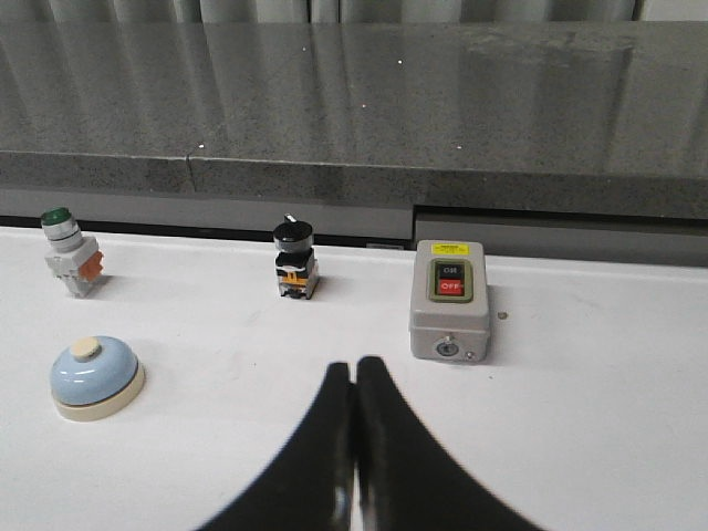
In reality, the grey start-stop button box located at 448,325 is 5.6 centimetres wide.
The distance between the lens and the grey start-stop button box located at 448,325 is 40.0 centimetres.
